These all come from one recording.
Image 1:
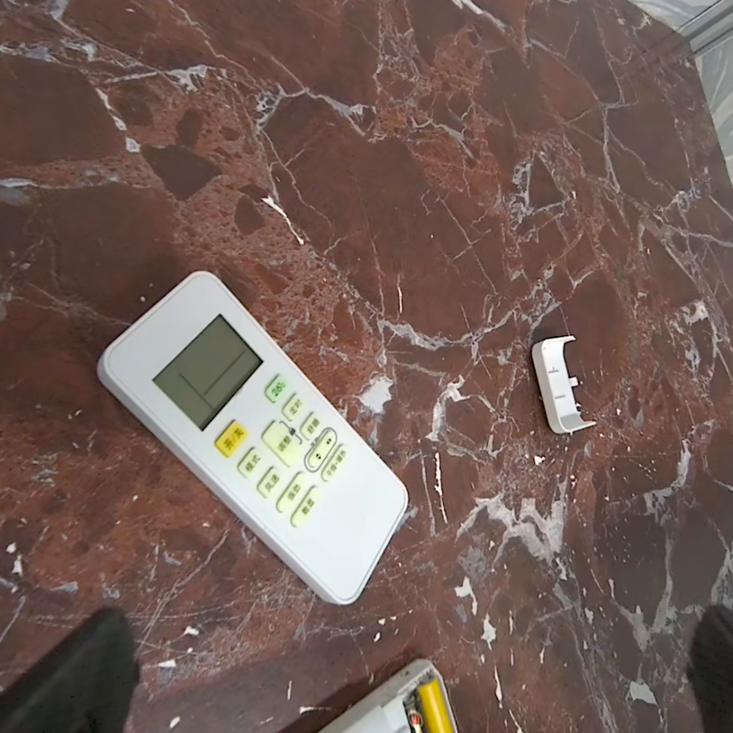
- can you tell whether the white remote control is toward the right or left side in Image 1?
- left
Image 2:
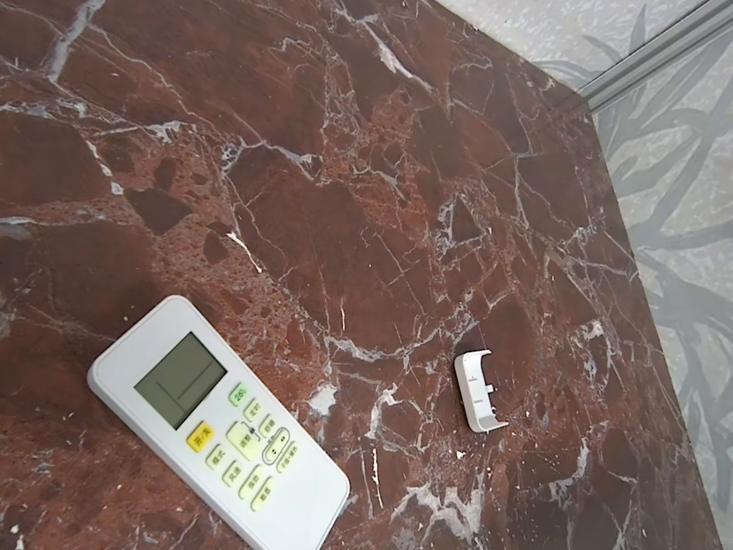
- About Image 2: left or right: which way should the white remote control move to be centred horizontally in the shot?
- right
